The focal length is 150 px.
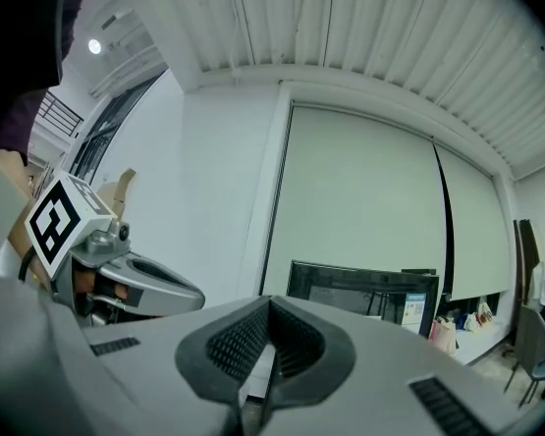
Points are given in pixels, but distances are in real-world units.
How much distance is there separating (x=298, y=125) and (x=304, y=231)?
100.3 cm

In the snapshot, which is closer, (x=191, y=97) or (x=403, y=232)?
(x=403, y=232)

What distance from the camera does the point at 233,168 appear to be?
100.5 cm

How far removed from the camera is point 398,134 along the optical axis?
1224mm

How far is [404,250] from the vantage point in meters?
0.973

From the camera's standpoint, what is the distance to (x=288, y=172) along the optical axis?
115.9 centimetres

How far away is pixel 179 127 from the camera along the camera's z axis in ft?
3.844

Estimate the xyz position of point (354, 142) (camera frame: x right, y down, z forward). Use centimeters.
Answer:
(76.0, -70.0, 120.6)

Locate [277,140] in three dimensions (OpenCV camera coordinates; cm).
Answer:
(3.8, -56.8, 102.4)

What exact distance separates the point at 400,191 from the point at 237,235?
4.616ft

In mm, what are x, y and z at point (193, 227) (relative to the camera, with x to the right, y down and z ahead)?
(-531, 62, 931)

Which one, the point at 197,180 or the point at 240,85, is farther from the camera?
the point at 240,85

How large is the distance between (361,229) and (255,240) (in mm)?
794

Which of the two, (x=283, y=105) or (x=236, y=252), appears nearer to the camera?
(x=236, y=252)

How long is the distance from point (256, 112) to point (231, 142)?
38.5 cm

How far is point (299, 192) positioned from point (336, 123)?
0.871 meters

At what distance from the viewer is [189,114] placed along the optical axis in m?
1.206

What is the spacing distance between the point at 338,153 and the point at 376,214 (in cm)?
60.5

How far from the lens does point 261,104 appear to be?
1155mm

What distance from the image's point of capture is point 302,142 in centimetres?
122.2

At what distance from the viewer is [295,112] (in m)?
1.314
